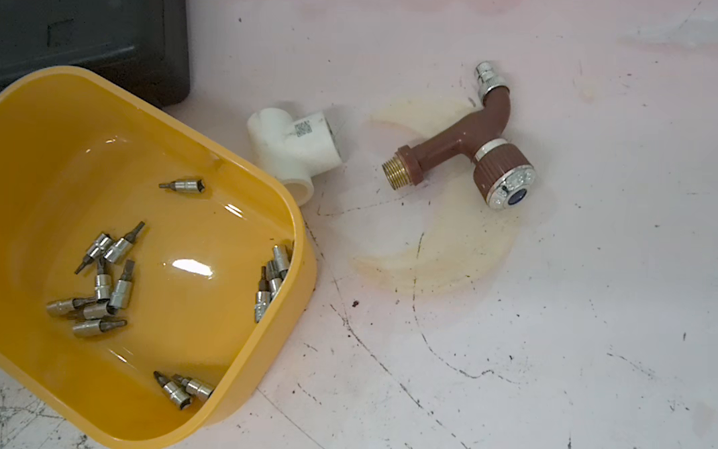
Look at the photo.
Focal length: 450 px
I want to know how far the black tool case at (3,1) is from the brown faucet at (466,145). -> 34.3 cm.
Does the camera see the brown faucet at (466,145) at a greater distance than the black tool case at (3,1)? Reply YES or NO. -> NO.
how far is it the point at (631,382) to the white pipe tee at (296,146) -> 26.8 cm.
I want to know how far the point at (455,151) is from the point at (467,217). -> 4.5 cm.
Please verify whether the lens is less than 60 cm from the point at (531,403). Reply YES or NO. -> YES.
